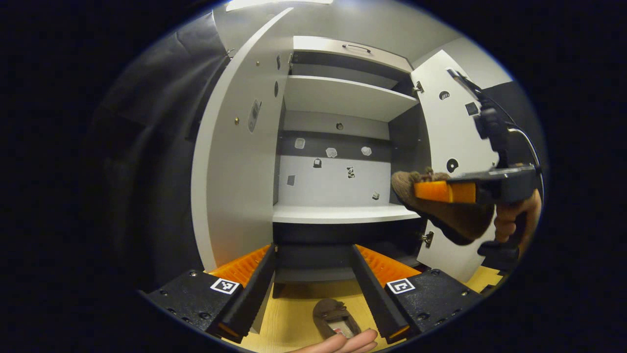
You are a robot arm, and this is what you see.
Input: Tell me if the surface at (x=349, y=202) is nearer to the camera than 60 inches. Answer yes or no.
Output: Yes.
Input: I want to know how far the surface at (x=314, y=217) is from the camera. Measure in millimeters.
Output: Somewhere near 365 millimeters.
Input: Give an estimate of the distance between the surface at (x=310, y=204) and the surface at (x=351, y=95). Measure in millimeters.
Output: Roughly 490 millimeters in a straight line.
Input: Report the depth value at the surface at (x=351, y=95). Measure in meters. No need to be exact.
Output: Depth: 0.46 meters.
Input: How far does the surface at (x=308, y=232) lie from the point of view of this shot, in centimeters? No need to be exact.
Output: The depth is 57 centimeters.
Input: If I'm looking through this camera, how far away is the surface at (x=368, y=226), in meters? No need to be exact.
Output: The depth is 0.60 meters.
